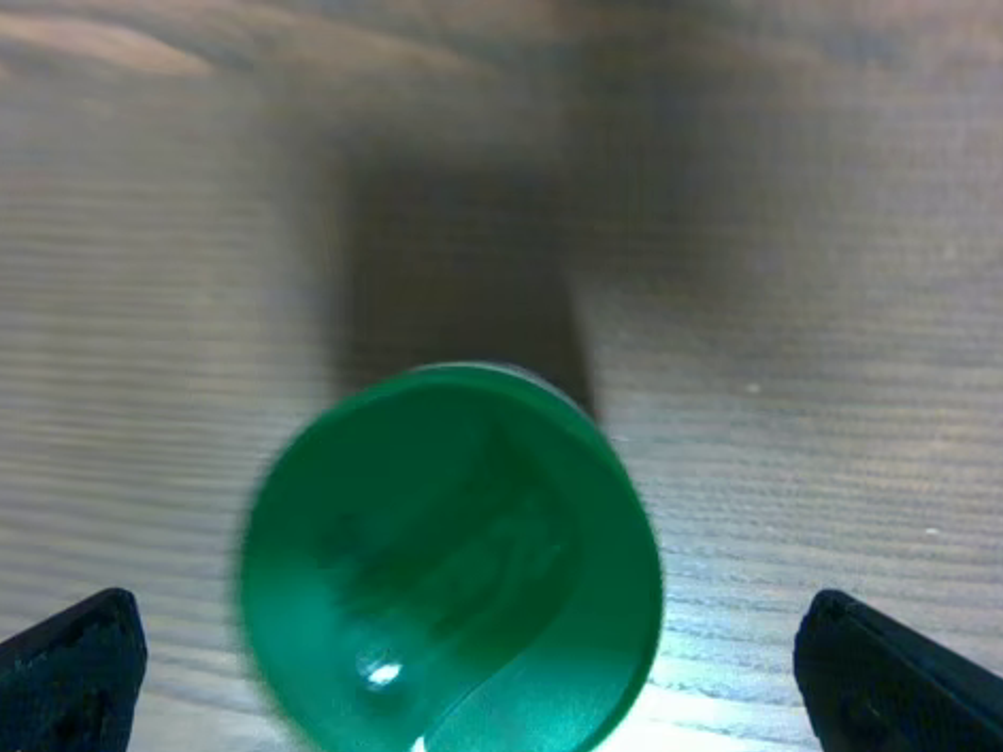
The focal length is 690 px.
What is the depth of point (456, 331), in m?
0.183
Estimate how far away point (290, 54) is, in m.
0.184
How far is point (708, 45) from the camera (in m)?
0.175
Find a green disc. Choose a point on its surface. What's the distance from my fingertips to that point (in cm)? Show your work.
Where the fingertips would meet: at (456, 629), depth ~ 9.5 cm
Green disc: at (450, 567), depth ~ 10.0 cm
Ahead = object depth - fingertip depth = 10.0 - 9.5 = 0.5 cm
Right of the fingertips ~ -0.1 cm
Down from the fingertips ~ -0.7 cm
Distance = sqrt(ahead**2 + right**2 + down**2) = sqrt(0.5**2 + (-0.1)**2 + (-0.7)**2) = 0.9 cm
